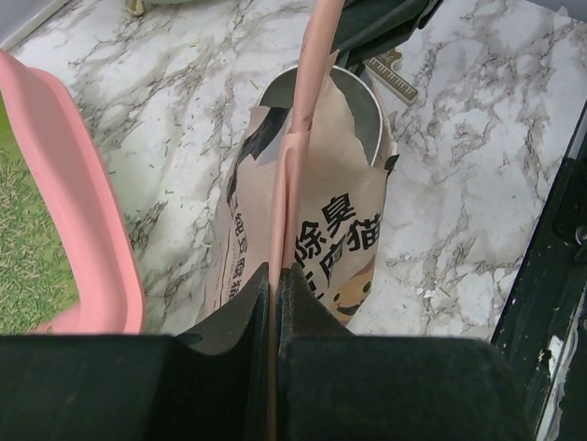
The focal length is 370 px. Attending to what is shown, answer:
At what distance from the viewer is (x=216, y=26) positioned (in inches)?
20.77

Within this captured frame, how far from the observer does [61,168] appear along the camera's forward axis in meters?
0.297

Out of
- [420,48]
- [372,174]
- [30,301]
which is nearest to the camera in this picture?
[372,174]

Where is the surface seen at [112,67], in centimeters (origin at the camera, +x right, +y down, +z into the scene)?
(-24.6, -20.7, 49.8)

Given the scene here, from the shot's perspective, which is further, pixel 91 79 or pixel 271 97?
pixel 91 79

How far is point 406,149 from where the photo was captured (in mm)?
450

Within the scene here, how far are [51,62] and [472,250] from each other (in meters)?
0.595

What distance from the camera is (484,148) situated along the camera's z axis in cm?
45.1

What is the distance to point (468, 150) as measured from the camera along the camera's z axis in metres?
0.450

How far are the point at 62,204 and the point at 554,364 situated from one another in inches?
18.57

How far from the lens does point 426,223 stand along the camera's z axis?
413mm

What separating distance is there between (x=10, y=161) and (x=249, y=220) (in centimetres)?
40.8

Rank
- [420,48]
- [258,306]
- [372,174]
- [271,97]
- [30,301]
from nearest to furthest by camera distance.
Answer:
[258,306] < [372,174] < [271,97] < [30,301] < [420,48]

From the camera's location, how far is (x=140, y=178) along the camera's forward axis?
0.433 m

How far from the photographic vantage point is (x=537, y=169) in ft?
1.444

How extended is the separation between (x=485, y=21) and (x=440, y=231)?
1.153 feet

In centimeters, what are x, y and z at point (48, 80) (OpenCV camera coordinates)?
(-25.5, -14.5, 37.9)

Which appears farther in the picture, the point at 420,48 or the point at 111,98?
the point at 420,48

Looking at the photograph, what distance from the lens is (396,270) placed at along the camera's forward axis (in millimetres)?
392

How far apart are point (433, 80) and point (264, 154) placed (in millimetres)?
400

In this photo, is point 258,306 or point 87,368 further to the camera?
point 258,306

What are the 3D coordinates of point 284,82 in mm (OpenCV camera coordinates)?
(-6, -85, 227)

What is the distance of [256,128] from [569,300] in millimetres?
384
